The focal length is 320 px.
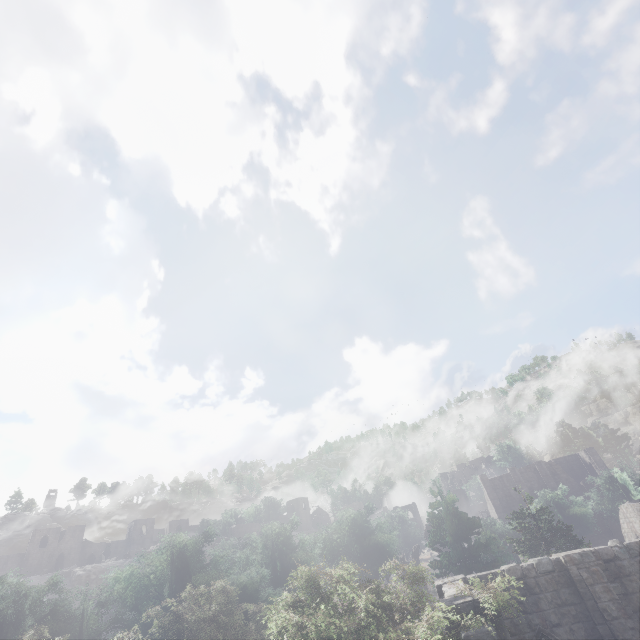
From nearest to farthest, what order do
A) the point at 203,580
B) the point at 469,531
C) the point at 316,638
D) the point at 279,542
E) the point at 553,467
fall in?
1. the point at 316,638
2. the point at 469,531
3. the point at 203,580
4. the point at 279,542
5. the point at 553,467

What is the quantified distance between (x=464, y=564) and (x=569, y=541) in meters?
9.96

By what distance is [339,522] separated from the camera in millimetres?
42219

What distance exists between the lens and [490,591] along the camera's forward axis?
29.1ft

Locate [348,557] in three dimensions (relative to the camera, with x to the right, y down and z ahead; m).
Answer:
(3.56, 29.66, 39.97)

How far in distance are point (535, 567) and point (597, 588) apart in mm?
1854

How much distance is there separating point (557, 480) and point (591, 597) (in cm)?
5280

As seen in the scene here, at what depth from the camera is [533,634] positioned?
11617 millimetres

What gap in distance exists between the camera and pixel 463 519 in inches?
1048

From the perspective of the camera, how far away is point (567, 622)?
11.6m

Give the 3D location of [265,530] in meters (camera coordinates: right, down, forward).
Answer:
(-6.63, 25.61, 38.94)

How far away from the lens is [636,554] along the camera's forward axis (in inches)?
476

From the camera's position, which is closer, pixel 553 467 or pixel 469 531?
pixel 469 531

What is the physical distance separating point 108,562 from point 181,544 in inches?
2576

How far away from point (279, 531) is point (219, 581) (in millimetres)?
19694

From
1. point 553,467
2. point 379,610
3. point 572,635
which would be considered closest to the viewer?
point 379,610

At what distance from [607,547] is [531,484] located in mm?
51091

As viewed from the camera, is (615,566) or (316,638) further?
(615,566)

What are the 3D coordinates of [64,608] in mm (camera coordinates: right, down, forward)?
(-21483, 24258, 26906)

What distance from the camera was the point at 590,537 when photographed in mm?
48188

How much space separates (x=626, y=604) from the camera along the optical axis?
11.3m

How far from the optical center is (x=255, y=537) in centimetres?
3669
